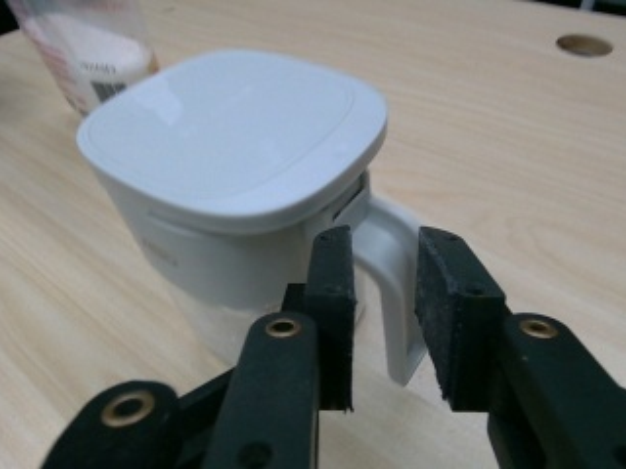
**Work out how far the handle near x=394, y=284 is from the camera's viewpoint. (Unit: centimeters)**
11.3 centimeters

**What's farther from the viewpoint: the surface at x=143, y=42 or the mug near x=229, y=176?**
the surface at x=143, y=42

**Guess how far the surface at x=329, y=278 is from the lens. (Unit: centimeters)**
8.1 centimeters

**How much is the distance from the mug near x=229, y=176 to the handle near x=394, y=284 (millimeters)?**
51 millimeters

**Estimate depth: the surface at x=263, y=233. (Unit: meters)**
0.109 meters

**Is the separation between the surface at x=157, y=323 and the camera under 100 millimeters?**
nope

